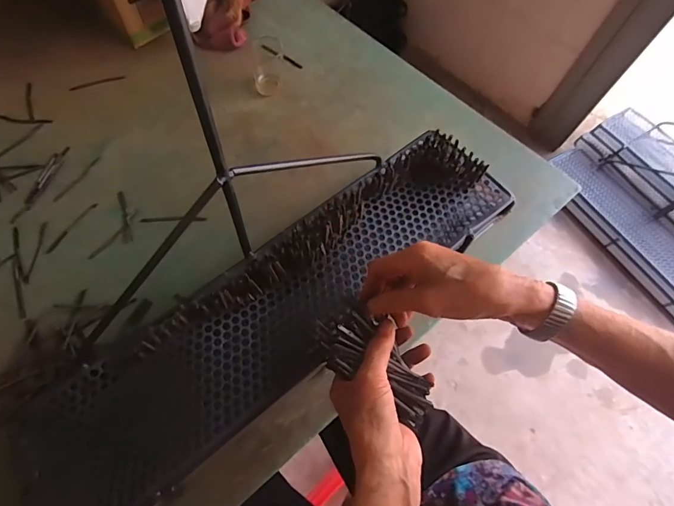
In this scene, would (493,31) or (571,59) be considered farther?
(493,31)

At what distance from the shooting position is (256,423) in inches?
17.91

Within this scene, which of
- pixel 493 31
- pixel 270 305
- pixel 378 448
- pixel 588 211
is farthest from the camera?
pixel 493 31

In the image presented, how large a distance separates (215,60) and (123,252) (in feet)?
1.334

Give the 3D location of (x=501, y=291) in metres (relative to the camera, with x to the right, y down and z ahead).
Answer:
(0.128, 0.030, 0.321)

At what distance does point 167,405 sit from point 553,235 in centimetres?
127.9

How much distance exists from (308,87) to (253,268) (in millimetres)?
428

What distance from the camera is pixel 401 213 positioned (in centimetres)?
49.4

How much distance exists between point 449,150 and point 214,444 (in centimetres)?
44.3

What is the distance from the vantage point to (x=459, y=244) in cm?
47.9

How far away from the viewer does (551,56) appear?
55.83 inches

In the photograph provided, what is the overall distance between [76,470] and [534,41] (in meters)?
1.733

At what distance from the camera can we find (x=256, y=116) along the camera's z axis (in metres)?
0.659

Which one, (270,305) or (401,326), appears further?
(270,305)

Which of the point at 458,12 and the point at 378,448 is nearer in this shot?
the point at 378,448

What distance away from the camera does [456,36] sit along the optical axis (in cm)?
164.4

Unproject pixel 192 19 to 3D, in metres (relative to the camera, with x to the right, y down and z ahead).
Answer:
(-0.256, -0.410, 0.659)

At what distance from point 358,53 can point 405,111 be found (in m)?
0.187

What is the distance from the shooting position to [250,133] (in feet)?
2.101

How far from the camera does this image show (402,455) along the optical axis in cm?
31.1

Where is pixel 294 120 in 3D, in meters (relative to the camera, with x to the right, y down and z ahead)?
(-0.076, -0.227, 0.661)

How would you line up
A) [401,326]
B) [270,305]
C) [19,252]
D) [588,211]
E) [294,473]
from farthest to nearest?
[588,211] → [294,473] → [19,252] → [270,305] → [401,326]

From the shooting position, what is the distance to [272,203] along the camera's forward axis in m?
0.581
